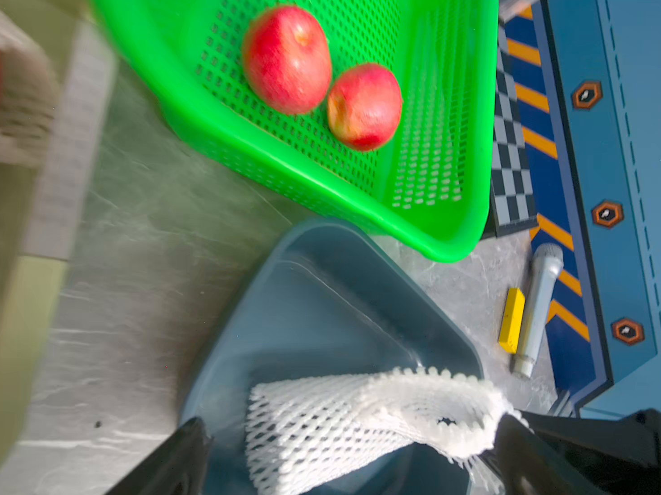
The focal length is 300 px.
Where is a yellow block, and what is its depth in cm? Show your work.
Pixel: (508, 340)
Edges: (506, 351), (517, 288)
Size in the image = √((517 − 506)² + (351 − 288)²) = 64 px
Physical size ≈ 9.4 cm
Distance = focal length × physical size / size in the image = 300 × 9.4 / 64 = 44.1 cm
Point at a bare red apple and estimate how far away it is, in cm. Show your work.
Pixel: (286, 51)
Edges: (243, 70), (328, 51)
Size in the image = √((328 − 243)² + (70 − 51)²) = 87 px
Physical size ≈ 5.8 cm
Distance = focal length × physical size / size in the image = 300 × 5.8 / 87 = 20.0 cm
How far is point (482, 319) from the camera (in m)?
0.421
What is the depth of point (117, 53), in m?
0.111
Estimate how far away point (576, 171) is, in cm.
54.7
